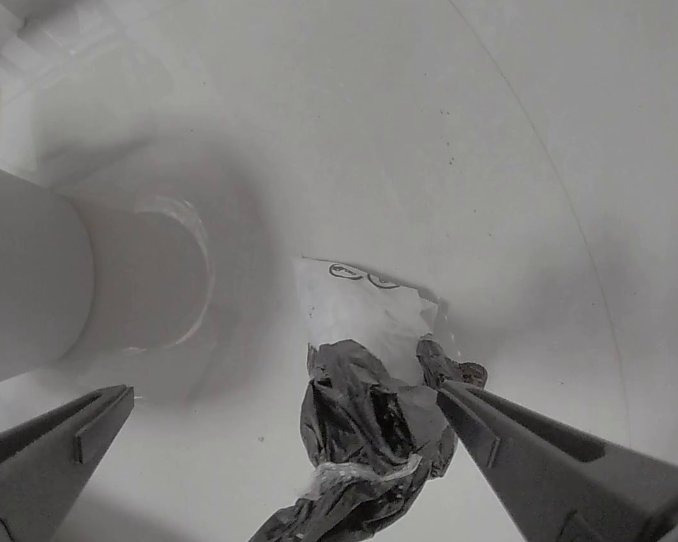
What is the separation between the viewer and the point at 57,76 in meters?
0.255

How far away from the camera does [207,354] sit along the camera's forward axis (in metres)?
0.260

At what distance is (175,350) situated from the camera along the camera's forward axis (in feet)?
0.847

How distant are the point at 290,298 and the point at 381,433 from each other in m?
0.166

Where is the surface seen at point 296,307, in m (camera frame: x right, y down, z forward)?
(-0.034, 0.029, 0.264)

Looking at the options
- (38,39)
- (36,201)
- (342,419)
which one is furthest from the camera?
(38,39)

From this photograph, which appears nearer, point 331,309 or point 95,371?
point 331,309

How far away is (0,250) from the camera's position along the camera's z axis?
0.138 m

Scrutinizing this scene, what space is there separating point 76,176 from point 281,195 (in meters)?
0.214

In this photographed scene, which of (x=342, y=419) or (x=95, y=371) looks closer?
(x=342, y=419)

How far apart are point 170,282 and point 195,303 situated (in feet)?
0.095

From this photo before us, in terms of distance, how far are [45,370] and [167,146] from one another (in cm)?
26.1

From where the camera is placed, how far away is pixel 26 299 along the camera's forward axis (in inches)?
6.48

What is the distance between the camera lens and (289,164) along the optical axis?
266mm

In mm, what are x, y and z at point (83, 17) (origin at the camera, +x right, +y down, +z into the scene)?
(-308, -310, 258)

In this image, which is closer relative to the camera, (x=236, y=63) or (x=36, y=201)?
(x=36, y=201)

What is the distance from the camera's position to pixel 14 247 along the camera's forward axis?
152mm

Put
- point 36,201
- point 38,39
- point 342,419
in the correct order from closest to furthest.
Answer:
1. point 342,419
2. point 36,201
3. point 38,39

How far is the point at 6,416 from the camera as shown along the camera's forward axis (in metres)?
0.245

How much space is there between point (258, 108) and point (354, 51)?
10.7cm

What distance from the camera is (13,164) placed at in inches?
9.86

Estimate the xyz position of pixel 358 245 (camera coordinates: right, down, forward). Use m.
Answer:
(0.016, -0.021, 0.267)

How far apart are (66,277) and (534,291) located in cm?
39.2
